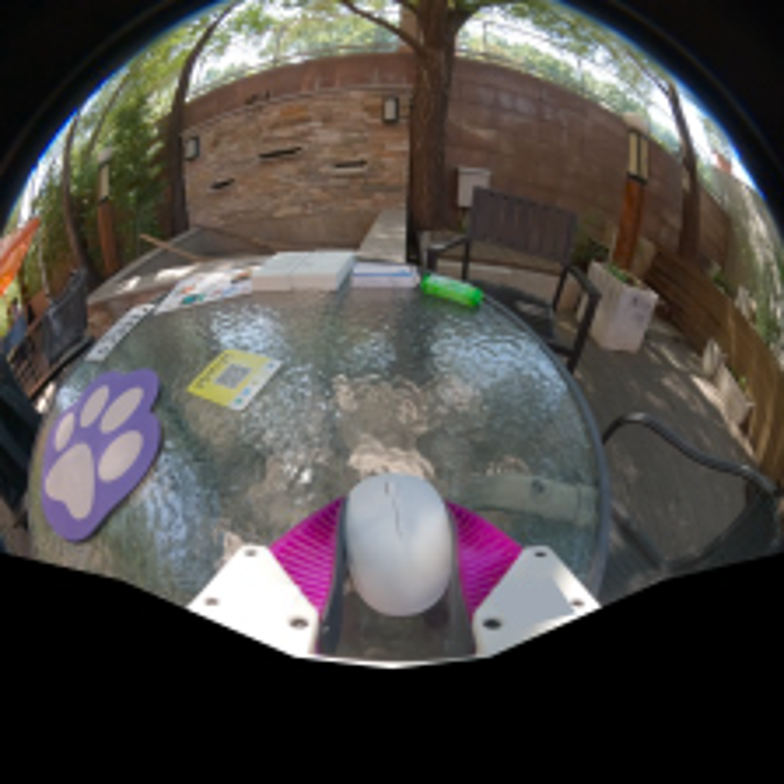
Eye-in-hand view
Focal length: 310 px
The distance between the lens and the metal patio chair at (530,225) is 43.0 inches.
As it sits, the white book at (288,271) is 1.2 inches tall.
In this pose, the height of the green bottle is 1.0 inches.
